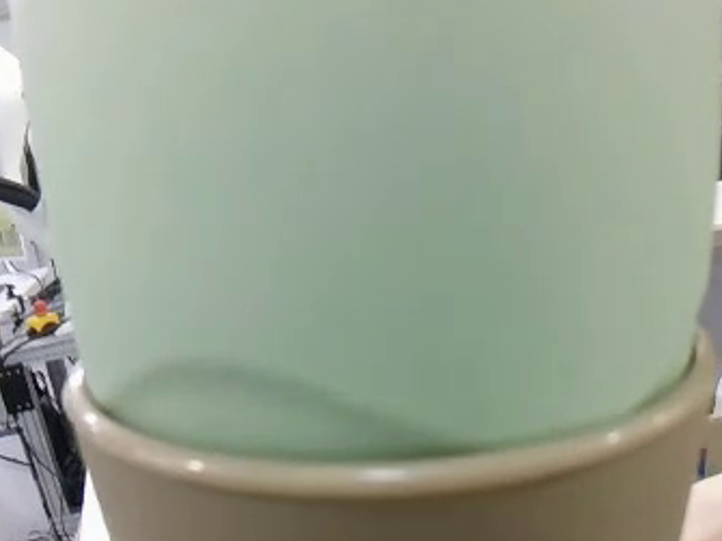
Query: How much distance separates the camera from pixel x=14, y=470? Roughly is fine.
Result: Looks like 228 cm.
Query: Please report the distance between the lens and pixel x=218, y=414. Roughly is fine.
Result: That's 6 cm.
Query: How far does pixel x=233, y=496 lie from the point of view of this shot? Roughly is fine.
Result: About 6 cm.
Query: Any idea how far pixel x=14, y=470 is from pixel x=233, y=496? Roughly is fine.
Result: 256 cm
Query: how far is it pixel x=548, y=520 to pixel x=160, y=236
Roughly is fine.
Result: It comes to 4 cm.
